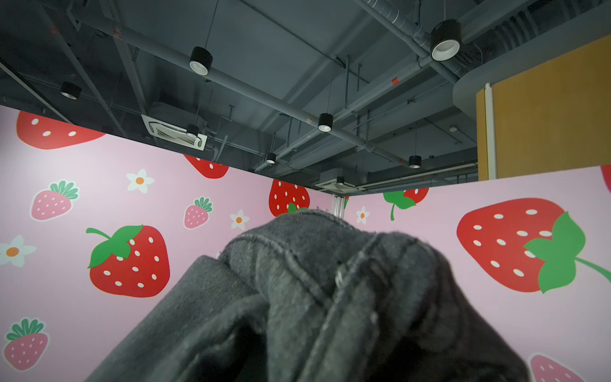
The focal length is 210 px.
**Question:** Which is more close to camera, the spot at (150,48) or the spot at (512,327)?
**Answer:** the spot at (512,327)

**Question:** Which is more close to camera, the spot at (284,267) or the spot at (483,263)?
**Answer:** the spot at (284,267)

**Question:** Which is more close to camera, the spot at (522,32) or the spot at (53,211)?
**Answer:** the spot at (53,211)

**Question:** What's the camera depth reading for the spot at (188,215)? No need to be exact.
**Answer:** 0.65m

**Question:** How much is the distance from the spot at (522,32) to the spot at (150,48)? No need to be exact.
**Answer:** 3.08m

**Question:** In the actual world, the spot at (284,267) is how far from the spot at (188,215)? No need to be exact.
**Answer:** 0.67m

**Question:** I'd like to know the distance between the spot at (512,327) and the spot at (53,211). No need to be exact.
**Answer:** 1.02m

